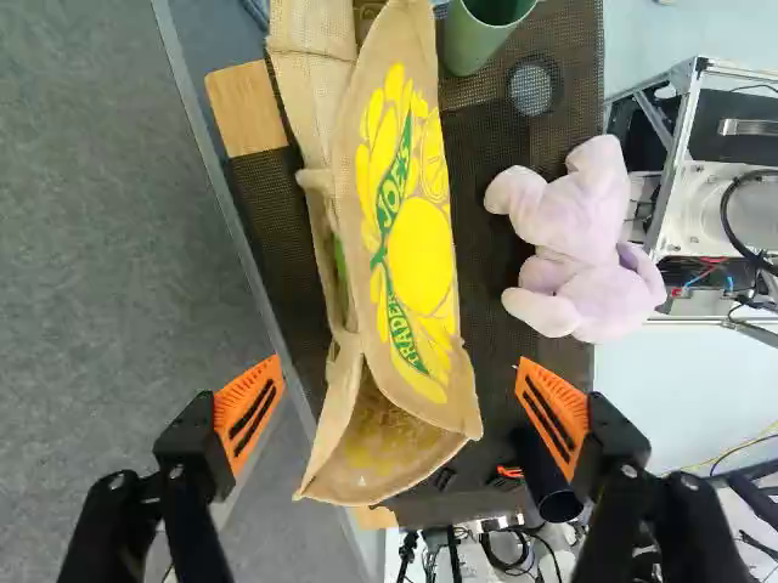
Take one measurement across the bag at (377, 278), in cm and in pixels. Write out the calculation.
Physical size ≈ 37.1 cm
Endpoints: (363, 46), (391, 494)
Apparent size = √((391 - 363)² + (494 - 46)²) = 449 px
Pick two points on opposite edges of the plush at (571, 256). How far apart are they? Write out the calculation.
Physical size ≈ 23.8 cm
Endpoints: (548, 182), (598, 341)
Apparent size = √((598 - 548)² + (341 - 182)²) = 167 px
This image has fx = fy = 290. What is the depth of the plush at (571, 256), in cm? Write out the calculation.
Distance = focal length × physical size / apparent size = 290 × 23.8 / 167 = 41.3 cm
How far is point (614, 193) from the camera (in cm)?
37.7
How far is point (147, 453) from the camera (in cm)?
29.0
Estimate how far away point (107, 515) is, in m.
0.089
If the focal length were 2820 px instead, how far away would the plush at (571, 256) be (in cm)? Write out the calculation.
Distance = focal length × physical size / apparent size = 2820 × 23.8 / 167 = 401.9 cm
